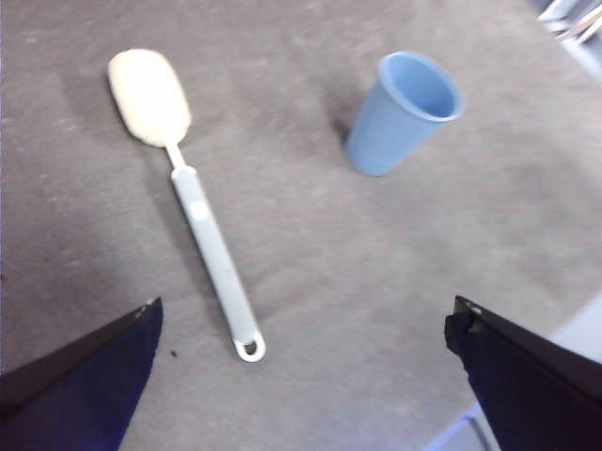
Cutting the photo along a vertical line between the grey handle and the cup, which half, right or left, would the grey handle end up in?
left
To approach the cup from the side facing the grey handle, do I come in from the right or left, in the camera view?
left
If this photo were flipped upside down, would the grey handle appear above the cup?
yes
